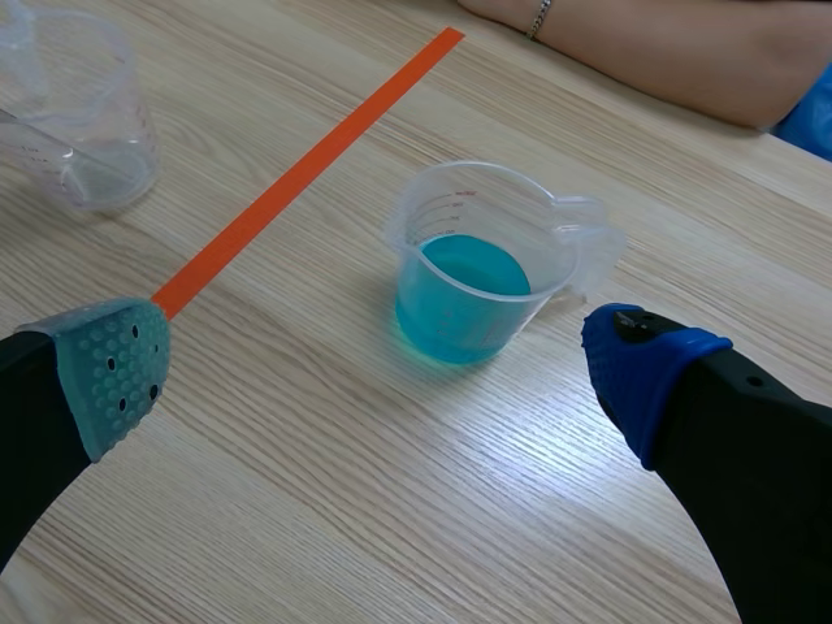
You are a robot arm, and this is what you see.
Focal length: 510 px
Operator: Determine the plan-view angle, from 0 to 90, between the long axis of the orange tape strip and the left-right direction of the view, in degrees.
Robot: about 58°
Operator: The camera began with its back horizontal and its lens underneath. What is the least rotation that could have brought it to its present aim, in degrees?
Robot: about 29°
